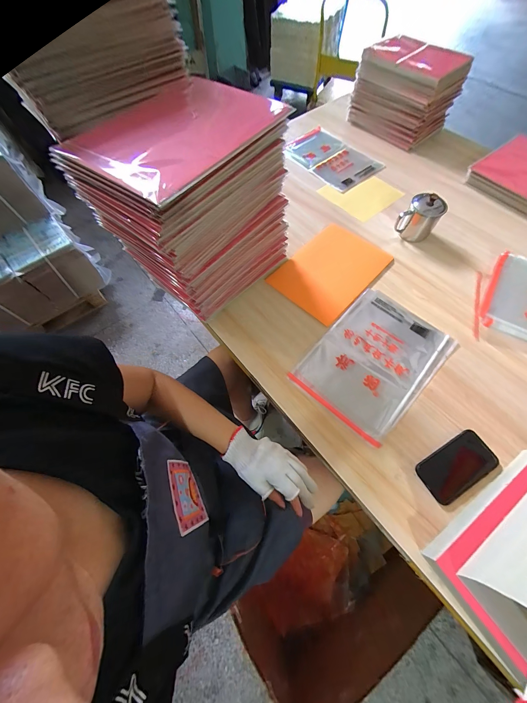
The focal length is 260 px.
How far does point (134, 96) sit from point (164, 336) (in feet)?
3.783

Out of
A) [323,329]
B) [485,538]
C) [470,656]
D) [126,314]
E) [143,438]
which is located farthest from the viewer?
[126,314]

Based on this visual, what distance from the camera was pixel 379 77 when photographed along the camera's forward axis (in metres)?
0.949

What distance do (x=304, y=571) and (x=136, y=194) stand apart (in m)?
1.291

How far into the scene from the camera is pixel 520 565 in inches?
13.51

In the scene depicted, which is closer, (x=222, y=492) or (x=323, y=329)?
(x=222, y=492)

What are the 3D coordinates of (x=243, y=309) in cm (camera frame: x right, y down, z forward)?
(-5.1, -10.7, 65.3)

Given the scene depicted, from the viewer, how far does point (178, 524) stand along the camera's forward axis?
0.282 metres

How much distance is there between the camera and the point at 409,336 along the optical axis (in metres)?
0.621

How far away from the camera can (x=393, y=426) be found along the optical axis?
530mm

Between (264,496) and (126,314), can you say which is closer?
(264,496)

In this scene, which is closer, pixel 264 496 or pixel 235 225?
pixel 264 496

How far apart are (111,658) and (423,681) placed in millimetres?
1407

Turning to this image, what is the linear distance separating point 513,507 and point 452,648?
105.4cm

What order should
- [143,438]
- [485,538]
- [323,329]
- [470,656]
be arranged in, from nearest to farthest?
[143,438] < [485,538] < [323,329] < [470,656]

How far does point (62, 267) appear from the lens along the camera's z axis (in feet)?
4.964

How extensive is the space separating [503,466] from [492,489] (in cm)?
6.8

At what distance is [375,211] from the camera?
0.821 meters

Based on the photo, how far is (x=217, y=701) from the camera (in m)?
0.932

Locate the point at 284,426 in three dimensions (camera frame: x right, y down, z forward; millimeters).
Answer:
(86, 313, 1076)

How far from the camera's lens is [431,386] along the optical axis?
571mm

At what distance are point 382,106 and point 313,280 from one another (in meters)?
0.851

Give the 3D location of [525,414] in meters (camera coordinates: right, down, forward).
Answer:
(0.551, 0.133, 0.542)
